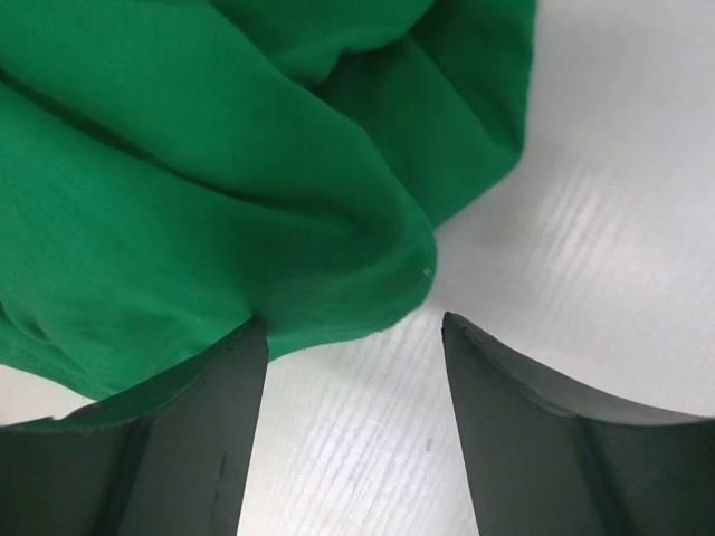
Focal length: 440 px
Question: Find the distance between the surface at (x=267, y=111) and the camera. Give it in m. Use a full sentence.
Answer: The distance between the lens and the surface at (x=267, y=111) is 0.098 m.

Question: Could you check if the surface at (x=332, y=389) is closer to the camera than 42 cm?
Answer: Yep

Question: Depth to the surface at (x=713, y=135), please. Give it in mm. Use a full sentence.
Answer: Relative to the camera, the surface at (x=713, y=135) sits at a depth of 156 mm.

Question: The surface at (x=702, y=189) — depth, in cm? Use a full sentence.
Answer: The z-distance from the camera to the surface at (x=702, y=189) is 16.1 cm.

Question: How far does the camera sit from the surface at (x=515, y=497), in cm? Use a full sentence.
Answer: From where the picture was taken, the surface at (x=515, y=497) is about 8.4 cm away.

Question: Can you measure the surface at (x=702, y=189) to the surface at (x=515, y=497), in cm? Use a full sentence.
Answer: The distance of the surface at (x=702, y=189) from the surface at (x=515, y=497) is about 14.6 cm.

